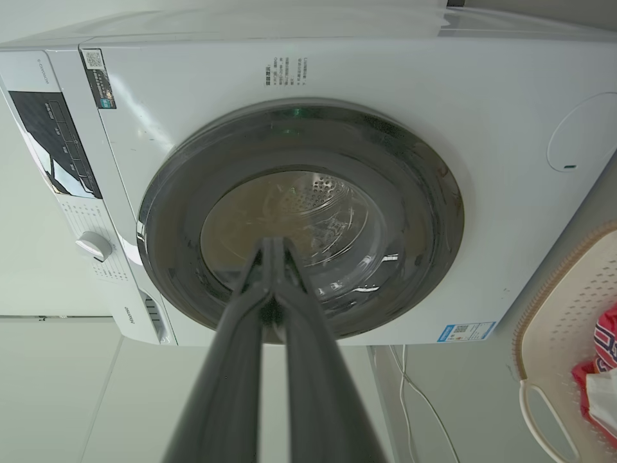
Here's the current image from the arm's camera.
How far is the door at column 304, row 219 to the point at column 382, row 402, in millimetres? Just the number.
1108

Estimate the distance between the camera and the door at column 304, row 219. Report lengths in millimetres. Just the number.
557

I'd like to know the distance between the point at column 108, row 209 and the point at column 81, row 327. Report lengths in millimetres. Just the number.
1600

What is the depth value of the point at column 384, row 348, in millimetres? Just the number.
1525

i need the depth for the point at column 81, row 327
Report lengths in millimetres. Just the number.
1606

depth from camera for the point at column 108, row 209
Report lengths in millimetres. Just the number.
449

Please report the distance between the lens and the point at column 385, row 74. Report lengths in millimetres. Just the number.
371

